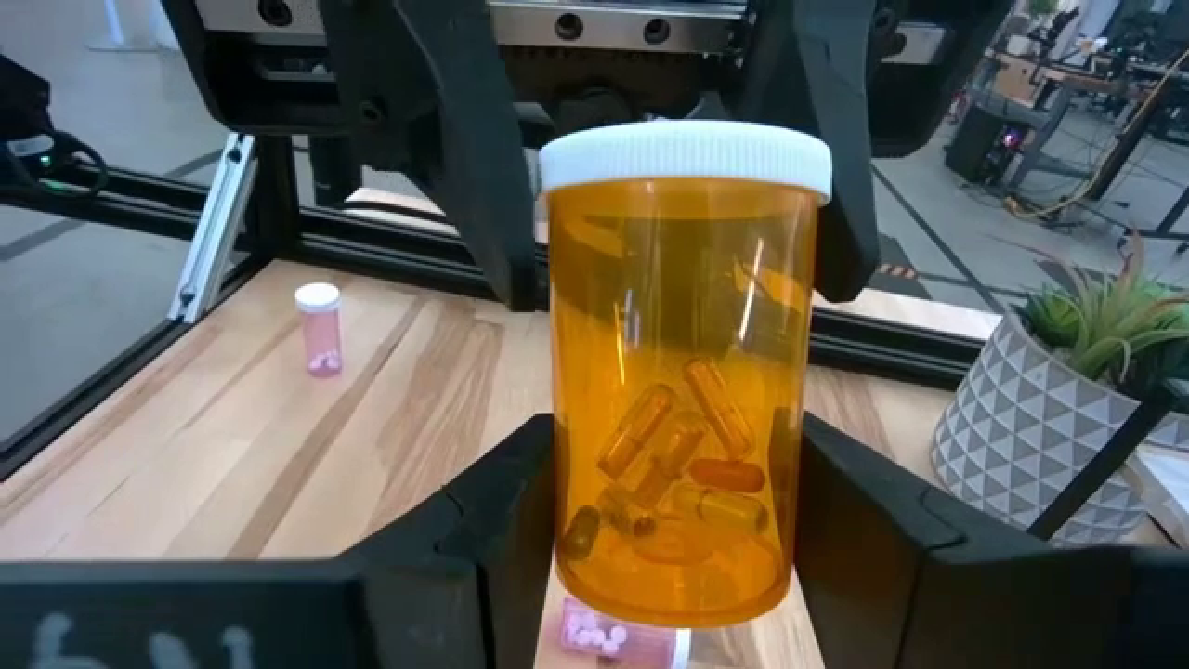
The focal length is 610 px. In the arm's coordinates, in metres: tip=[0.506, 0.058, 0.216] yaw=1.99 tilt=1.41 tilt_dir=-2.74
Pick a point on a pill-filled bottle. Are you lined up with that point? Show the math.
Pill-filled bottle: at (682, 380)
Where the gripper would land if lowered vertically: (664, 437)
Gap right in the image ≈ -0.003 m
Gap up in the image ≈ -0.017 m, after correcting for the viewing angle (in raw pixels, the point is above the landing spot)
Image right, in the arm's axes = (cos(yaw), sin(yaw)) = (cos(1.99), sin(1.99)) = (-0.407, 0.913)
Image up, in the arm's axes = (-sin(yaw), cos(yaw)) = (-0.913, -0.407)
Move = gap right × image right + gap up × image up = -0.003 × (-0.407, 0.913) + (-0.017) × (-0.913, -0.407) = (0.017, 0.004) m
New position = tip + move = (0.506, 0.058) + (0.017, 0.004) = (0.523, 0.062) m
Distance to move = √(0.017² + 0.004²) = 0.017 m
Lined up (within 0.02 m)? 0.017 < 0.02, so yes
